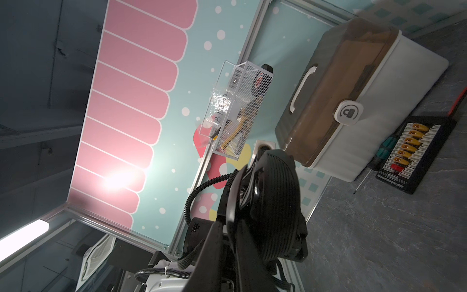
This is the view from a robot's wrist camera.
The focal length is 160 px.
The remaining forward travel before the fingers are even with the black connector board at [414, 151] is 9 inches.
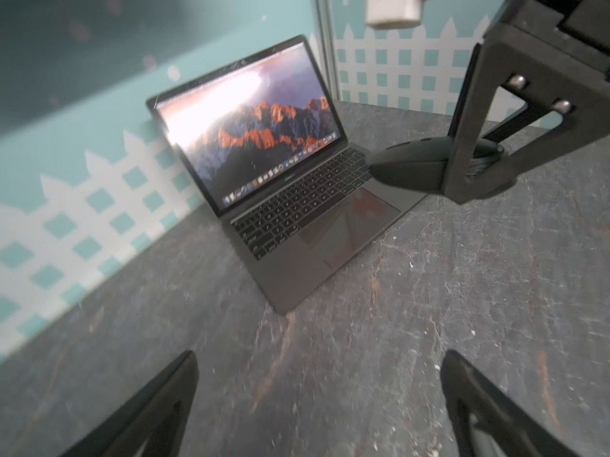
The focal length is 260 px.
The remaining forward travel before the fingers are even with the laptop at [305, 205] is 13 inches.
